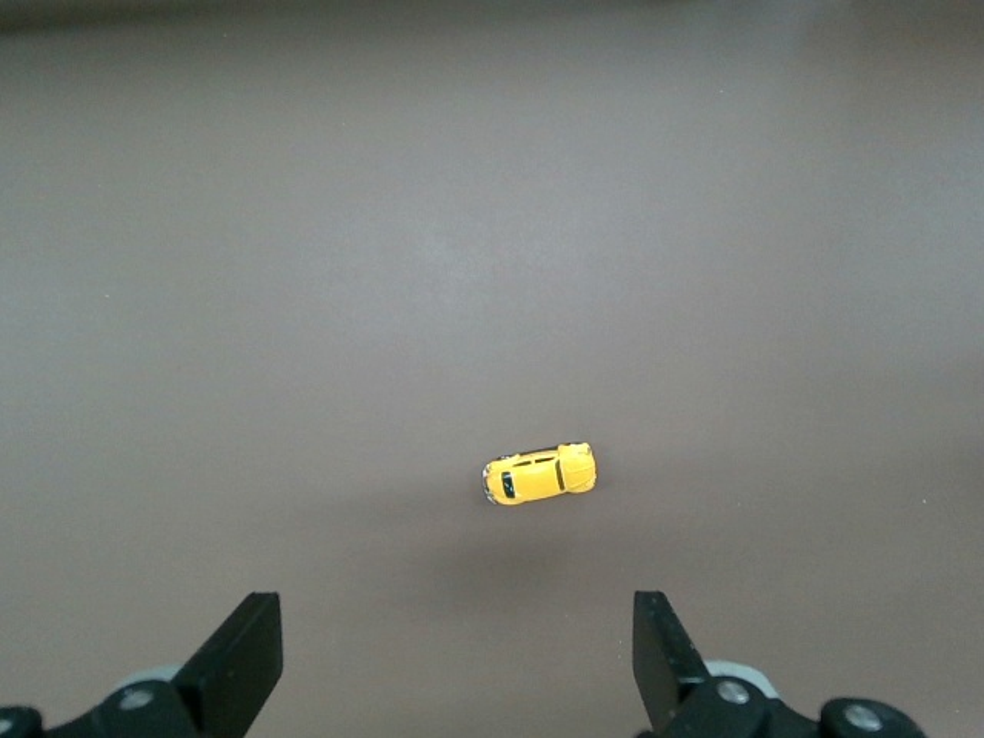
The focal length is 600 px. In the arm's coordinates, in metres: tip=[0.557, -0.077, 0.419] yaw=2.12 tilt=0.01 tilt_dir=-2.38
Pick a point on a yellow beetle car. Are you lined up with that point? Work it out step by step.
Yellow beetle car: at (548, 472)
Where the gripper would land: (488, 406)
Error right in the picture ≈ 0.055 m
Error up in the picture ≈ -0.061 m
Picture right, in the arm's axes = (cos(yaw), sin(yaw)) = (cos(2.12), sin(2.12)) = (-0.522, 0.853)
Picture up, in the arm's axes = (-sin(yaw), cos(yaw)) = (-0.853, -0.522)
Move = error right * picture right + error up * picture up = 0.055 * (-0.522, 0.853) + (-0.061) * (-0.853, -0.522) = (0.023, 0.079) m
Goal = tip + move = (0.557, -0.077) + (0.023, 0.079) = (0.580, 0.002) m
Distance to move = sqrt(0.023^2 + 0.079^2) = 0.082 m
Lined up (within 0.02 m)? 0.082 >= 0.02, so no
